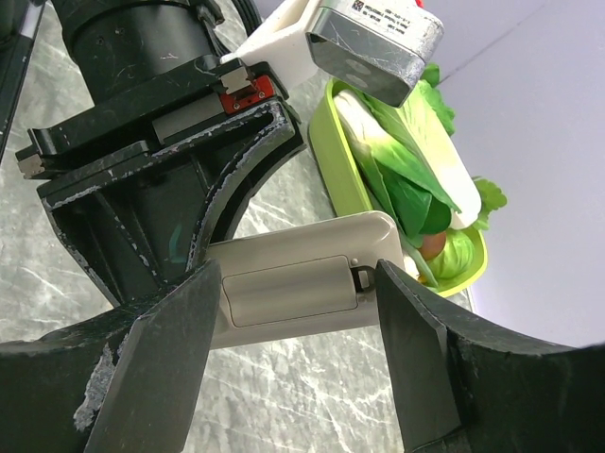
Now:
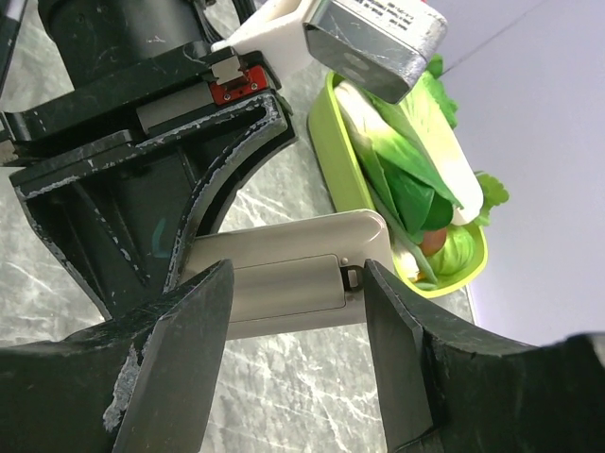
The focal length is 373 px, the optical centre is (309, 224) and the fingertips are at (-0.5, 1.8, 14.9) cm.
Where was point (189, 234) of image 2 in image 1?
[204, 239]
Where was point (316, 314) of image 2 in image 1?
[327, 316]
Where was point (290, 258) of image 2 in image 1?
[299, 261]
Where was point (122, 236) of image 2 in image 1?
[140, 242]
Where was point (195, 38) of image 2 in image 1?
[205, 52]
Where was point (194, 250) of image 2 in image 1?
[208, 255]
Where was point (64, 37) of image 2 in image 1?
[86, 58]
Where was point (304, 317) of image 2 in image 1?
[316, 319]
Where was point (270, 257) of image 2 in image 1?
[279, 260]
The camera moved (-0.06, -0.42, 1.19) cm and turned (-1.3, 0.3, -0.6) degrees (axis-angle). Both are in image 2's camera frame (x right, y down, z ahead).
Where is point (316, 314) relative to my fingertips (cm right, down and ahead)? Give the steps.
Match in image 1: (327, 316)
Lens distortion: small
With the camera's turn undone = (327, 316) rotated by (1.3, -0.3, 0.6) degrees = (324, 307)
Parallax in x = 324 - 316 = 8 px, too small to triangulate
Estimated depth: about 15.5 cm
Right of the camera = (x - centre x) * depth / focal length = (316 - 309) * 15.5 / 373 = 0.3 cm
Down from the camera = (y - centre y) * depth / focal length = (314 - 224) * 15.5 / 373 = 3.7 cm
Offset = (right, down, depth) - fingertips = (0.3, 3.7, 15.5) - (-0.5, 1.8, 14.9) = (0.8, 1.9, 0.6) cm
Is that point where the fingertips would close? maybe
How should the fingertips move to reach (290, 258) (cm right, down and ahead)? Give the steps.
Match in image 1: (299, 261)
Lens distortion: small
With the camera's turn undone = (299, 261) rotated by (1.3, -0.3, 0.6) degrees = (297, 252)
Parallax in x = 297 - 290 = 7 px, too small to triangulate
Estimated depth: about 15.3 cm
Right of the camera = (x - centre x) * depth / focal length = (290 - 309) * 15.3 / 373 = -0.8 cm
Down from the camera = (y - centre y) * depth / focal length = (258 - 224) * 15.3 / 373 = 1.4 cm
Offset = (right, down, depth) - fingertips = (-0.8, 1.4, 15.3) - (-0.5, 1.8, 14.9) = (-0.3, -0.4, 0.4) cm
Is that point where the fingertips would close? maybe
